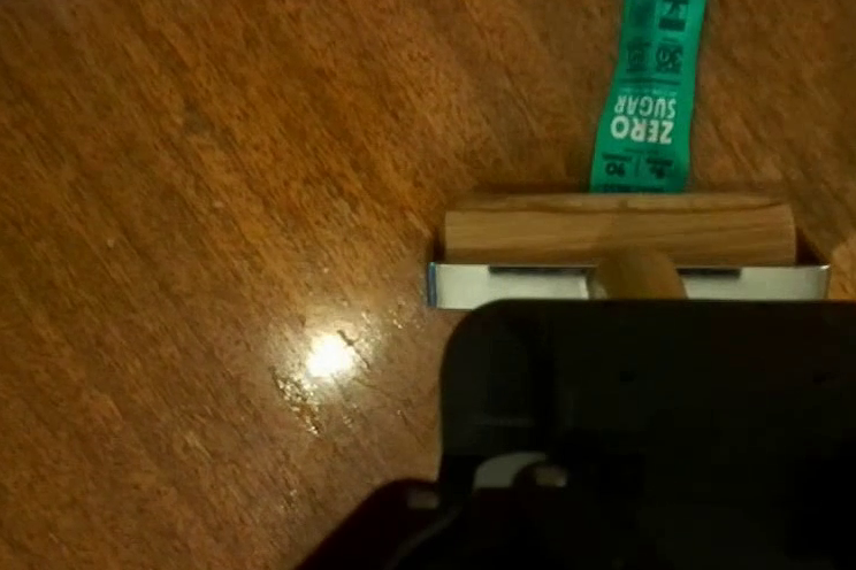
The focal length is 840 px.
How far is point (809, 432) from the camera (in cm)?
14.0
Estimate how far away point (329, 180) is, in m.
0.313
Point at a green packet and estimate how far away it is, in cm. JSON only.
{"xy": [642, 147], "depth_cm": 29.5}
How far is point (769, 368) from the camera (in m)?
0.143
